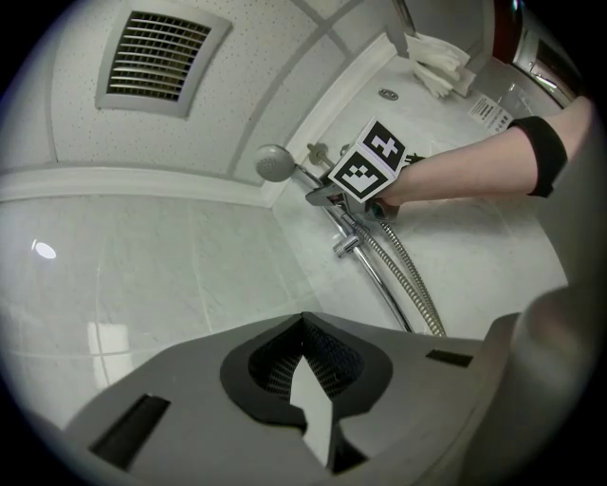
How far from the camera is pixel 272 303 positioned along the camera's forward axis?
1.207 ft

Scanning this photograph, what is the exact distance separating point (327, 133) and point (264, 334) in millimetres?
545

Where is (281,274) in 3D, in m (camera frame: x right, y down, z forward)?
(-0.060, 0.110, 0.446)

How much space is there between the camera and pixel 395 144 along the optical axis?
5.26 inches

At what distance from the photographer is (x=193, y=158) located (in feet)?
1.124

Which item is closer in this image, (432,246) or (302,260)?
(432,246)

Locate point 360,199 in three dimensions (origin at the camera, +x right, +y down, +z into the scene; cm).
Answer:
(8.5, -5.6, 18.7)

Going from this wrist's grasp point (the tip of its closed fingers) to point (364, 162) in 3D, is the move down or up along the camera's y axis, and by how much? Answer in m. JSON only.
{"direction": "up", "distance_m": 0.141}

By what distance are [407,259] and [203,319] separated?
455 mm

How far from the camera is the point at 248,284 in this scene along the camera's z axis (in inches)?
14.18

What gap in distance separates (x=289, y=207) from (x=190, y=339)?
0.503m

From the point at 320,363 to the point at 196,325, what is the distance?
0.923 ft

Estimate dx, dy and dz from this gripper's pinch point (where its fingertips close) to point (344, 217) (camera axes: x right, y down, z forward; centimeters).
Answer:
(9.1, -10.3, 19.7)

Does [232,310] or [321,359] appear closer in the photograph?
[321,359]

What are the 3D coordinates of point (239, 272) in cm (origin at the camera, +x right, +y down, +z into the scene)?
(-16.2, 8.8, 36.3)

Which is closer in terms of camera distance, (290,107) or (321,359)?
(321,359)

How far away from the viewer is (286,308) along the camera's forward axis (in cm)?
38.3

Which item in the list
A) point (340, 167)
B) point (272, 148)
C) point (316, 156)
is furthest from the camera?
point (316, 156)

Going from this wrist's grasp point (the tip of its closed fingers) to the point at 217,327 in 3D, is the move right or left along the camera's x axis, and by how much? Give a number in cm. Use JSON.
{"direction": "left", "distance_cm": 18.2}

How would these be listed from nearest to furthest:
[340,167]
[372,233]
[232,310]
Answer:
[340,167]
[232,310]
[372,233]

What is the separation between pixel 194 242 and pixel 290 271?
304 millimetres

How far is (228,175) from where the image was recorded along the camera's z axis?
0.456 m

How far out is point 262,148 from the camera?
0.750 ft

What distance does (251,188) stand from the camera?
552 millimetres

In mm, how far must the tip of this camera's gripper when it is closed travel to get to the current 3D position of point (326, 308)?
386

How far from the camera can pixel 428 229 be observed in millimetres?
250

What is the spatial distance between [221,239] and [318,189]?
12.01 inches
